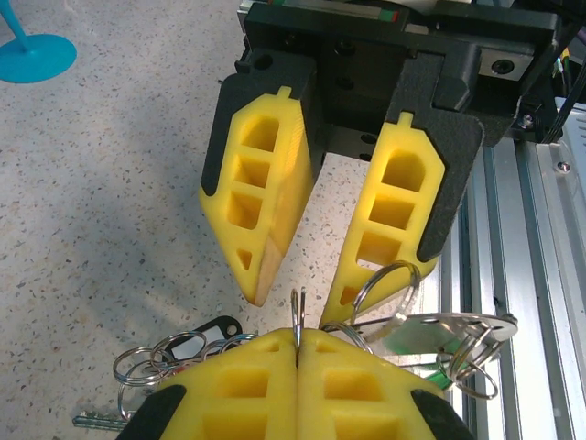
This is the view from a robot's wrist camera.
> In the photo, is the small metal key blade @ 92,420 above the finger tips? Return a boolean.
false
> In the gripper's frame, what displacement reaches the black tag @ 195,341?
left 2.4 inches, down 3.4 inches and forward 3.4 inches
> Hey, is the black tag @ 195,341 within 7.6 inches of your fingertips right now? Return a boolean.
true
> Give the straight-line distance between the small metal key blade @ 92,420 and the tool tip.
6.4 inches
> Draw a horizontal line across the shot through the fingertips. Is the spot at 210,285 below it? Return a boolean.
false
